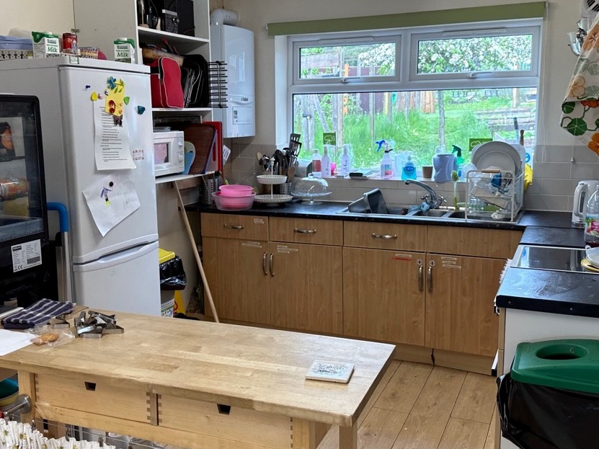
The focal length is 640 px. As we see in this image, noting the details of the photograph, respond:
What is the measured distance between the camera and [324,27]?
4.55 metres

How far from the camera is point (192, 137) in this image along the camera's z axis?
409cm

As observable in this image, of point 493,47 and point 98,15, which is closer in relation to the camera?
point 98,15

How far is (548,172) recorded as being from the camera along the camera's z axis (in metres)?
4.16

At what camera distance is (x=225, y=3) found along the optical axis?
15.7 ft

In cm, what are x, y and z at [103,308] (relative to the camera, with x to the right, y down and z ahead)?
(-87, 37, 284)

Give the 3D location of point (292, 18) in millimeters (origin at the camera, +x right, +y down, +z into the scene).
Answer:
(-54, -1496, 4636)

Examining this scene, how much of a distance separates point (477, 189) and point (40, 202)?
257cm

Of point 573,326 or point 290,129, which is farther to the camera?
point 290,129

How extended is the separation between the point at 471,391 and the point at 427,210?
3.88ft

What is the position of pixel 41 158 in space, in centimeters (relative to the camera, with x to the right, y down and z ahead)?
(-95, -24, 232)

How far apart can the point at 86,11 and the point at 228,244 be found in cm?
172

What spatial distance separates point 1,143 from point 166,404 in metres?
1.17

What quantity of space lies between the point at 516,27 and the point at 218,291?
2640mm

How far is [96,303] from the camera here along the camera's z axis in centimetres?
278

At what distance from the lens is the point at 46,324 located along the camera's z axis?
1919 millimetres

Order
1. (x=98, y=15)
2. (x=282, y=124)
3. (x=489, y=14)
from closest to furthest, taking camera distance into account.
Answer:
(x=98, y=15)
(x=489, y=14)
(x=282, y=124)

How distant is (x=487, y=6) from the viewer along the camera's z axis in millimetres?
4133

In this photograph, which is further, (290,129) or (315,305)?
(290,129)

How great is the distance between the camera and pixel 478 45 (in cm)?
434

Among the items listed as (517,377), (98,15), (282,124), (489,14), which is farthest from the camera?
(282,124)

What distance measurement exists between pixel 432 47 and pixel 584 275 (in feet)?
7.98

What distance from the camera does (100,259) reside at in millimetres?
2789
